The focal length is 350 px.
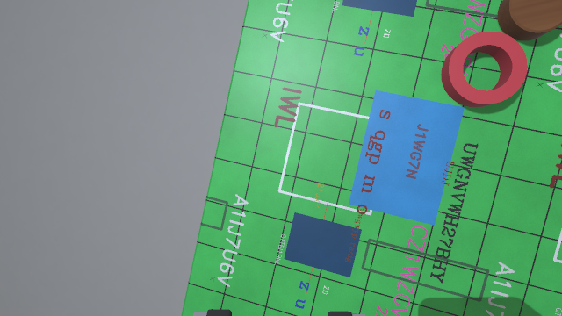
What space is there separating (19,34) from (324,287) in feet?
5.16

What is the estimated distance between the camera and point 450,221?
0.887 feet

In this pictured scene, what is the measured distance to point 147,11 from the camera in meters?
1.24

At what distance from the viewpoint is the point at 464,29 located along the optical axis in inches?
10.44

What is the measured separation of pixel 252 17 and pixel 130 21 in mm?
1152

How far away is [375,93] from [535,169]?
13.0 cm

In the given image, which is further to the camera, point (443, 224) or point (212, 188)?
point (212, 188)

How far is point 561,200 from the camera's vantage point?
0.844ft

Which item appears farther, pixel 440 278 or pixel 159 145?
pixel 159 145

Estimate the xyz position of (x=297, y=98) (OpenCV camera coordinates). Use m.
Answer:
(0.013, -0.049, 0.287)

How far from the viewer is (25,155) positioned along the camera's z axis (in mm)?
1339

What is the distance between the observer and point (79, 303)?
1.32m

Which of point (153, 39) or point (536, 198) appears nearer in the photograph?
point (536, 198)

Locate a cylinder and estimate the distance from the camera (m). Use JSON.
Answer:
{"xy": [529, 17], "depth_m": 0.239}

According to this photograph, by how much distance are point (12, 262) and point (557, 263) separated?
1.70 meters

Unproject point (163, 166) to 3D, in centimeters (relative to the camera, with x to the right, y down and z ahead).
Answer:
(-41.7, 3.0, 124.6)

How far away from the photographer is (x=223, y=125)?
29.8 centimetres

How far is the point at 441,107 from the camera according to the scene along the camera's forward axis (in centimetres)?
26.9
